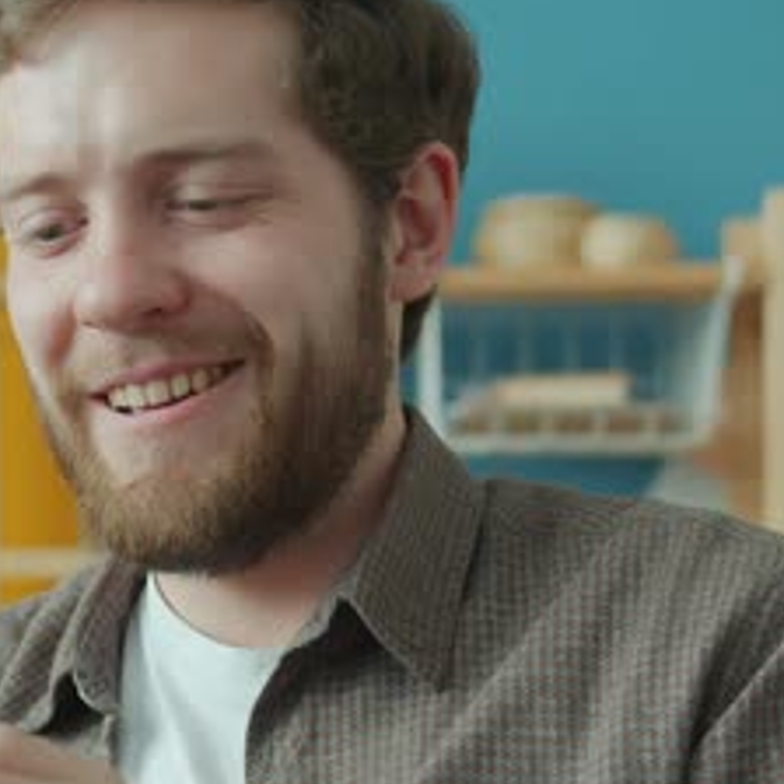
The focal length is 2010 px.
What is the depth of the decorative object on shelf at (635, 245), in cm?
254.6
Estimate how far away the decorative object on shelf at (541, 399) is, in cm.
253.9
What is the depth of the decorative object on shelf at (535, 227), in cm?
257.8
